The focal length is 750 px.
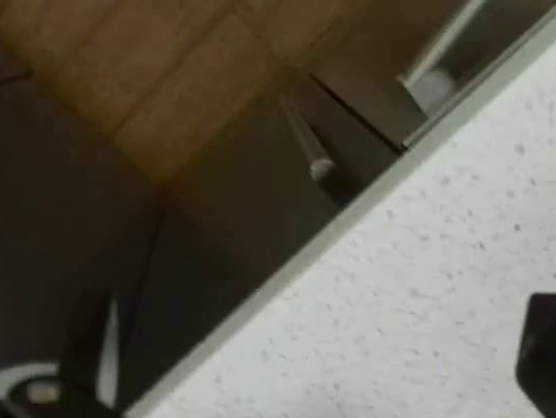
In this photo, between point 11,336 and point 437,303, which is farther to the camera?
point 11,336

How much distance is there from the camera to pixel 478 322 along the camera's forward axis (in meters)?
0.408

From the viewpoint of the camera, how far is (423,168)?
15.16 inches

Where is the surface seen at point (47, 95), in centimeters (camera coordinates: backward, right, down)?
(-110.5, -34.6, -17.2)

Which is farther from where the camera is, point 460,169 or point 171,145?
point 171,145

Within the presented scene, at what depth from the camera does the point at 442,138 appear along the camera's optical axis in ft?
1.268

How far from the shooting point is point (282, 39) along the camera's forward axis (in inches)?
46.46

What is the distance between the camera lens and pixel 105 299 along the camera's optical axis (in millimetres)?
146

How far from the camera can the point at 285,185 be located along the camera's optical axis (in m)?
0.590

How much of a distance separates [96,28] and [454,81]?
83.6 cm

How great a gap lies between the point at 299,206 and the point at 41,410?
397mm

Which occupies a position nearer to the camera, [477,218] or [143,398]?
[477,218]

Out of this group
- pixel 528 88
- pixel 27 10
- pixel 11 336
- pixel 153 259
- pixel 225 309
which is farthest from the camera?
pixel 27 10

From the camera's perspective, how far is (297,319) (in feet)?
1.332

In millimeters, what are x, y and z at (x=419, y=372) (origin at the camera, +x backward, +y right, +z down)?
(-415, 75, 88)

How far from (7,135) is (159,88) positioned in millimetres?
401

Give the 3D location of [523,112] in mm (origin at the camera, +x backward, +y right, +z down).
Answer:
(-380, 114, -45)

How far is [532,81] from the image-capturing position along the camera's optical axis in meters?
0.377

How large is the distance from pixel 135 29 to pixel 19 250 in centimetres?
63.0

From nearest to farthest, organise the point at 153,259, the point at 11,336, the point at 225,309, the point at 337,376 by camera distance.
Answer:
the point at 337,376 → the point at 225,309 → the point at 11,336 → the point at 153,259

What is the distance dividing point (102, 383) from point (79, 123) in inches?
41.47

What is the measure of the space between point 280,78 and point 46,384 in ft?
3.624

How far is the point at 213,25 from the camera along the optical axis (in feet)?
3.833
